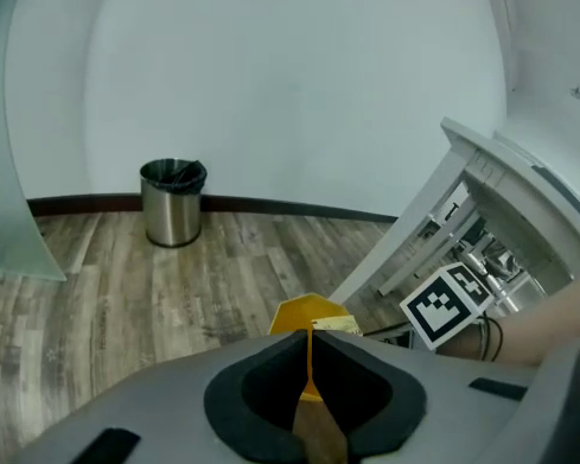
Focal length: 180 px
Going by depth from the camera, is the surface at [319, 199] the nearer one relative to the surface at [275, 107]? Return a boolean.
false
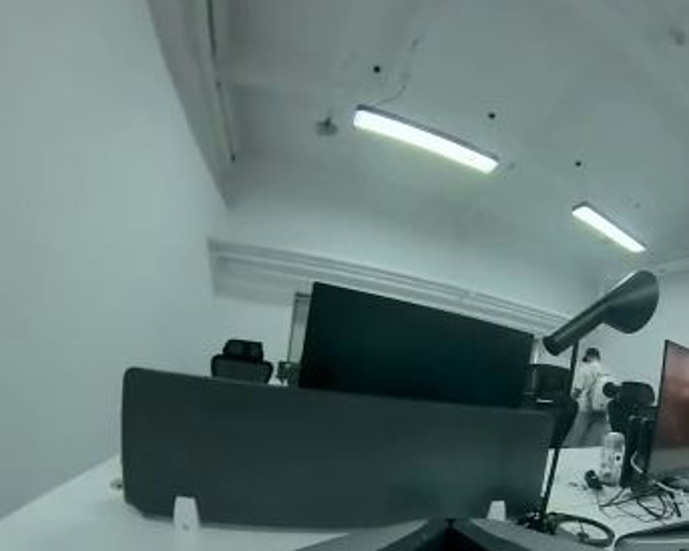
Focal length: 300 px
Going by depth from the camera, is the surface at [629, 210] the nearer one relative to the surface at [591, 228]? Return a boolean.
true
